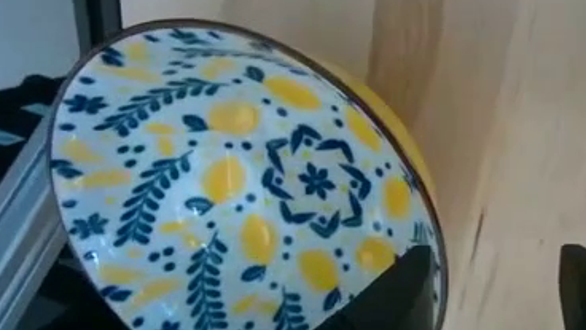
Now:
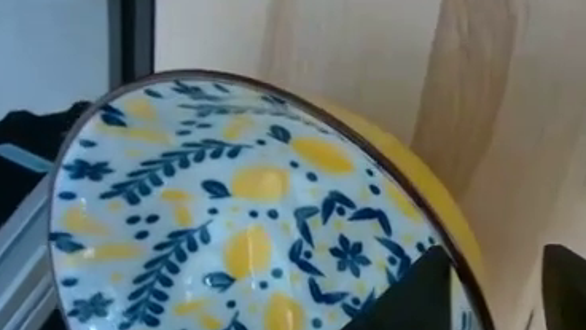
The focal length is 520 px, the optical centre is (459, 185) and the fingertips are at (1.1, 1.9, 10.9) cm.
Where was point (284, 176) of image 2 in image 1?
[256, 111]
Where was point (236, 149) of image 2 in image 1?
[214, 87]
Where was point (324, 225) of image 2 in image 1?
[293, 155]
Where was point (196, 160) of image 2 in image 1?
[178, 96]
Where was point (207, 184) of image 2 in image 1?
[188, 118]
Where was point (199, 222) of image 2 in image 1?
[181, 152]
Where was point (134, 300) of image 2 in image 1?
[126, 221]
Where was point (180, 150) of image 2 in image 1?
[165, 88]
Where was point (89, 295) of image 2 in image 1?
[87, 215]
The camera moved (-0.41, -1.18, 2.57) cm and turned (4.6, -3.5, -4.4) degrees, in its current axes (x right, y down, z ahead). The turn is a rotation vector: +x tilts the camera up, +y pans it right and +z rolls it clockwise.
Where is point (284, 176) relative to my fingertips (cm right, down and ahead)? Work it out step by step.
Same point in image 1: (256, 111)
Lens distortion: small
Without the rotation = (256, 111) rotated by (-4.6, 3.5, 4.4) degrees = (298, 141)
Disparity in y = 141 − 176 = -35 px
Pixels from centre = 141 − 185 = -44 px
Depth = (focal length × move down − pixels from centre × move ahead) ÷ disparity = (520 × (-1.18) − (-44) × 2.57) ÷ (-35) = (-613.6 − (-113.08)) ÷ (-35) = -500.52 ÷ (-35) = 14.3 cm
Right of the camera = (x − centre x) × depth ÷ focal length = (284 − 459) × 14.3 ÷ 520 = -4.8 cm
Down from the camera = (y − centre y) × depth ÷ focal length = (176 − 185) × 14.3 ÷ 520 = -0.2 cm
From the fingertips = (right, down, depth) − fingertips = (-4.8, -0.2, 14.3) − (1.1, 1.9, 10.9) = (-5.9, -2.1, 3.4) cm
Between the fingers? no
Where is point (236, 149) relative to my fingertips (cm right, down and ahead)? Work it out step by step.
Same point in image 1: (214, 87)
Lens distortion: small
Without the rotation = (214, 87) rotated by (-4.6, 3.5, 4.4) degrees = (261, 115)
Disparity in y = 115 − 149 = -34 px
Pixels from centre = 115 − 185 = -70 px
Depth = (focal length × move down − pixels from centre × move ahead) ÷ disparity = (520 × (-1.18) − (-70) × 2.57) ÷ (-34) = (-613.6 − (-179.9)) ÷ (-34) = -433.7 ÷ (-34) = 12.8 cm
Right of the camera = (x − centre x) × depth ÷ focal length = (236 − 459) × 12.8 ÷ 520 = -5.5 cm
Down from the camera = (y − centre y) × depth ÷ focal length = (149 − 185) × 12.8 ÷ 520 = -0.9 cm
From the fingertips = (right, down, depth) − fingertips = (-5.5, -0.9, 12.8) − (1.1, 1.9, 10.9) = (-6.6, -2.8, 1.9) cm
Between the fingers? no
